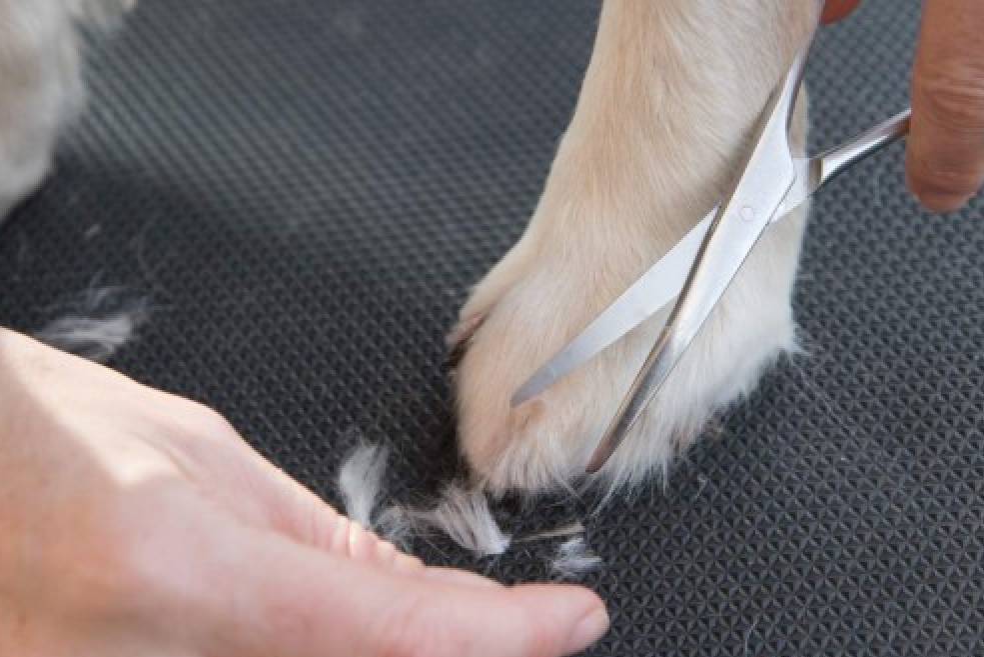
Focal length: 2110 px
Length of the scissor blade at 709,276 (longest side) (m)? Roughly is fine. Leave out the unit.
0.07
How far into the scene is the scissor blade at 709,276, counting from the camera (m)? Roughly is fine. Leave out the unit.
0.35
